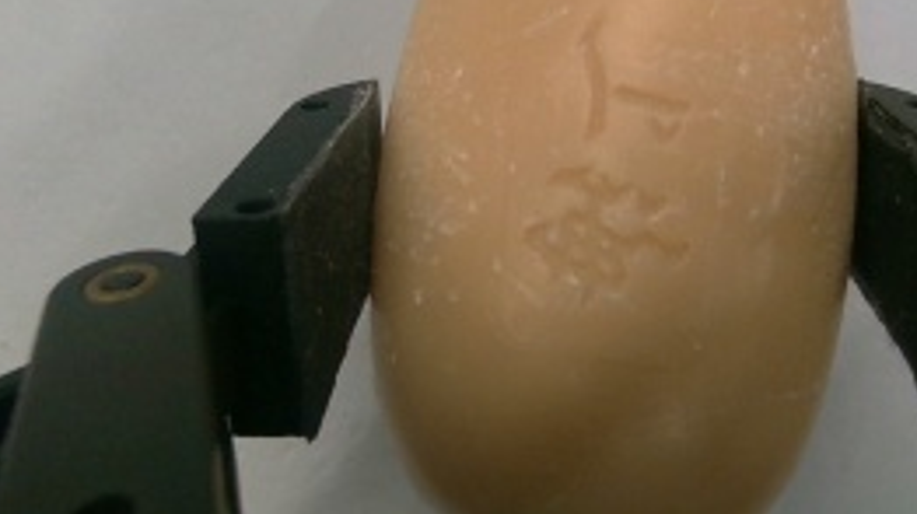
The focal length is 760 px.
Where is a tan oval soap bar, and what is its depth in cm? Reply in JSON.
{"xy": [614, 208], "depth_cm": 8.2}
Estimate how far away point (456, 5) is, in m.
0.095
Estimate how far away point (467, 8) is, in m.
0.094
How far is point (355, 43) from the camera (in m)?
0.134
